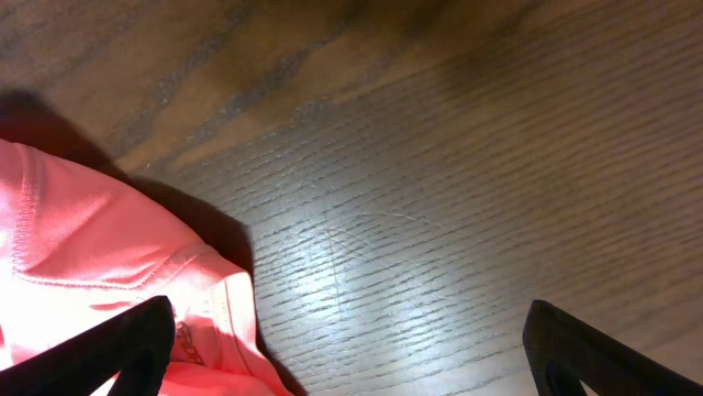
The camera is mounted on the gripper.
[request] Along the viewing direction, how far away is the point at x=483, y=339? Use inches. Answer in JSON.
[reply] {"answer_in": 7.0}
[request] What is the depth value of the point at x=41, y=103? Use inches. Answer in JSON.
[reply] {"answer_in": 5.8}
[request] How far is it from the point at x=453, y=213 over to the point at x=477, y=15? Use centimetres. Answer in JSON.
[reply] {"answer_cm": 7.8}
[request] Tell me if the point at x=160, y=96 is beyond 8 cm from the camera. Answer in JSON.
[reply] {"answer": true}
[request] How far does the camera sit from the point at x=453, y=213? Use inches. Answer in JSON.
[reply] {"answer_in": 6.1}
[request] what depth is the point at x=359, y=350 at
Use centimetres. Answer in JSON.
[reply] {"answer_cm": 18.3}
